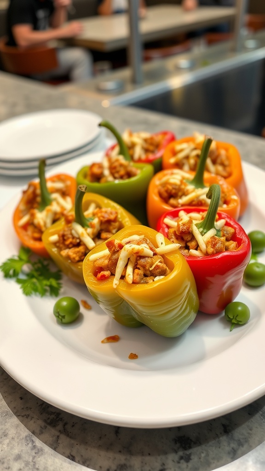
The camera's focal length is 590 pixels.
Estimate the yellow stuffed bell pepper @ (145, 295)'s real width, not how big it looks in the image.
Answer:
approximately 7.6 cm
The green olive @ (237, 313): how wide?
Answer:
approximately 2.0 cm
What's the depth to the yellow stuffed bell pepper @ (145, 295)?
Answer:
approximately 45.2 cm
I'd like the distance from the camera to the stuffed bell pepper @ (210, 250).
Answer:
approximately 48.8 cm
